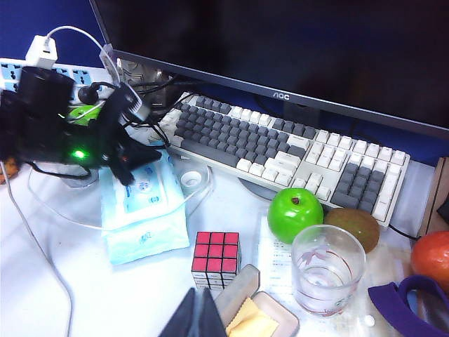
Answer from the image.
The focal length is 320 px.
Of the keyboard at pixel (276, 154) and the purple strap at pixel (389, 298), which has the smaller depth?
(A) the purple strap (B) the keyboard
A
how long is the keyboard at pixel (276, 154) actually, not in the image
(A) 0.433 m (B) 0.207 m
A
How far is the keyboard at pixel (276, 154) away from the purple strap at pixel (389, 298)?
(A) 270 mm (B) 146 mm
A
